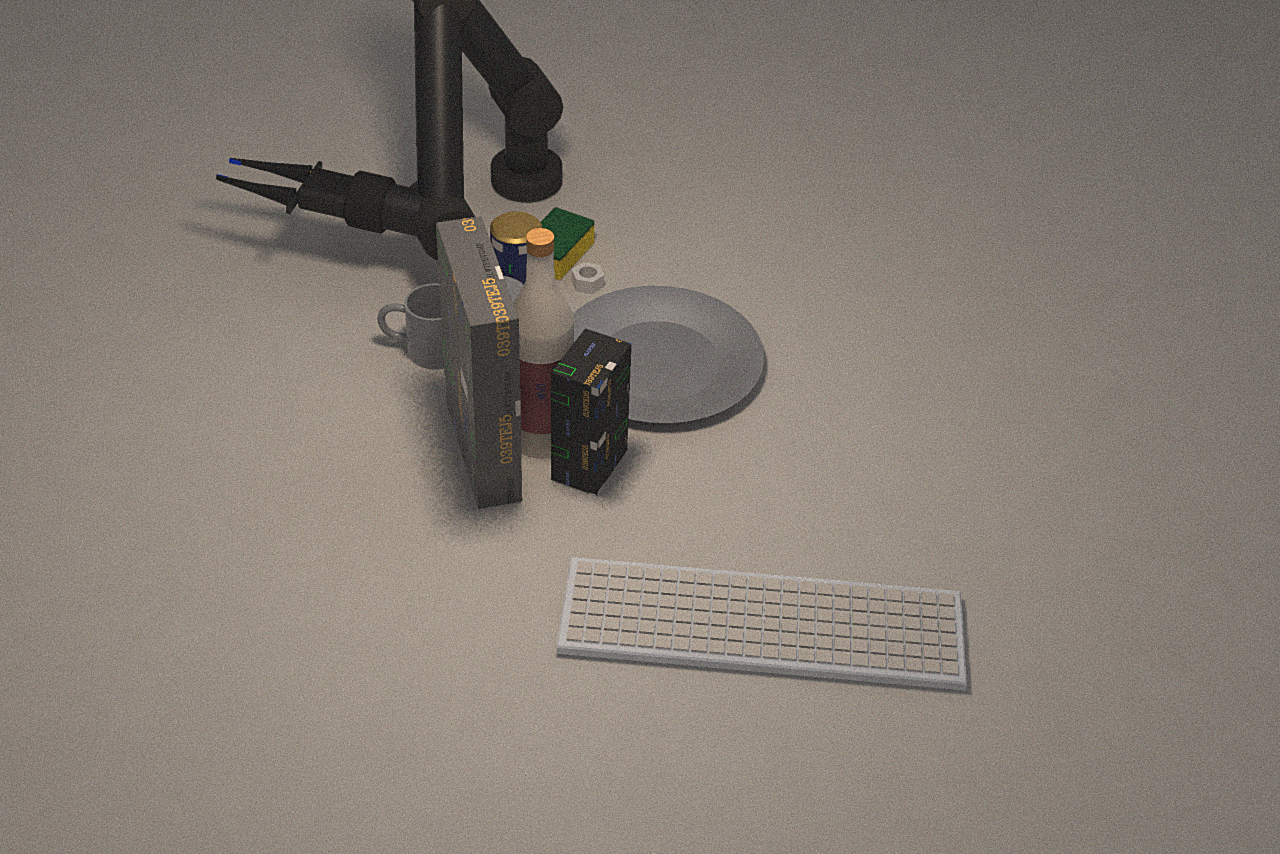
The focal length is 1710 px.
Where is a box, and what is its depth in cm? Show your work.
Position in the image: (590, 411)
Endpoints: (586, 492), (592, 331)
Size in pixels = √((592 − 586)² + (492 − 331)²) = 161 px
True size ≈ 19.1 cm
Distance from the camera = focal length × true size / size in pixels = 1710 × 19.1 / 161 = 202.9 cm
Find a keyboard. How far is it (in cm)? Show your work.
Position in the image: (763, 623)
Endpoints: (563, 604), (963, 640)
Size in pixels = √((963 − 563)² + (640 − 604)²) = 402 px
True size ≈ 43.2 cm
Distance from the camera = focal length × true size / size in pixels = 1710 × 43.2 / 402 = 183.8 cm
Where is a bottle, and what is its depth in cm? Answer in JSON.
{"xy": [540, 341], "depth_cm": 191.1}
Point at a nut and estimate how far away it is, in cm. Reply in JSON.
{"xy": [587, 278], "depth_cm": 225.6}
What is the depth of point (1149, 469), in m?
2.060
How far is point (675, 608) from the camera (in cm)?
185.7
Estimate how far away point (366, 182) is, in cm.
217.5
